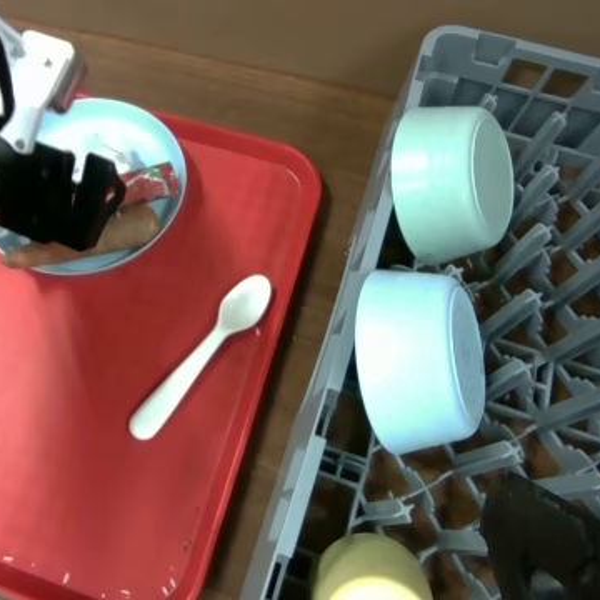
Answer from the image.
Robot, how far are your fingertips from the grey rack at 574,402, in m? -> That's about 0.37 meters.
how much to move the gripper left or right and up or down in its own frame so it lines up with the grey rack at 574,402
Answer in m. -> The in-plane displacement from the gripper axis to the grey rack at 574,402 amounts to 0.24 meters to the right and 0.15 meters down.
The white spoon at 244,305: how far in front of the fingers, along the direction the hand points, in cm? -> Roughly 32 centimeters ahead of the tips.
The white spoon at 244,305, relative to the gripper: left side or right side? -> Going by the photo, right.
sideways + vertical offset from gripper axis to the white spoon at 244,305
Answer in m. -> Move the gripper 0.01 meters to the right and 0.11 meters down.
